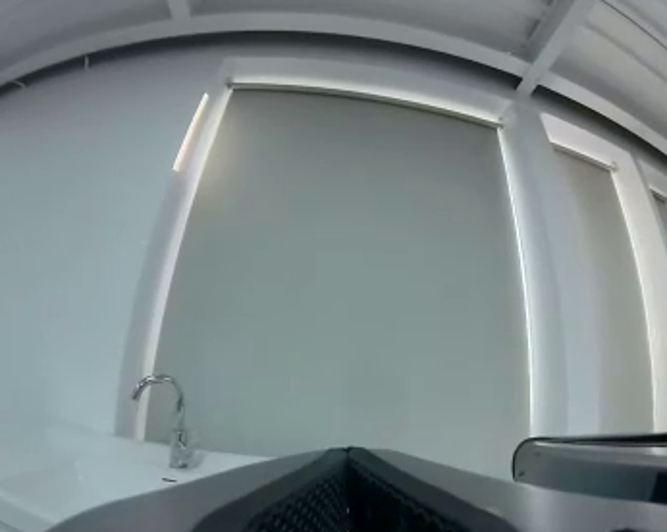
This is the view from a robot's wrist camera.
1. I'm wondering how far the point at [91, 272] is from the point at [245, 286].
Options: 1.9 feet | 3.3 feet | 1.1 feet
1.9 feet
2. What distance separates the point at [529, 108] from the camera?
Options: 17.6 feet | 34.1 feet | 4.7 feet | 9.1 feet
4.7 feet
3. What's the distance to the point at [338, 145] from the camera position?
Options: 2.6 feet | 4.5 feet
4.5 feet
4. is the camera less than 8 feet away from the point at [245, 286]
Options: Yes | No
Yes
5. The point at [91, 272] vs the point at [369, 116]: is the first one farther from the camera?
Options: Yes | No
No
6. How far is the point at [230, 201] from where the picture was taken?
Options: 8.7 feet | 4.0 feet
4.0 feet
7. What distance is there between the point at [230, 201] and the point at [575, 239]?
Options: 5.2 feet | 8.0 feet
5.2 feet
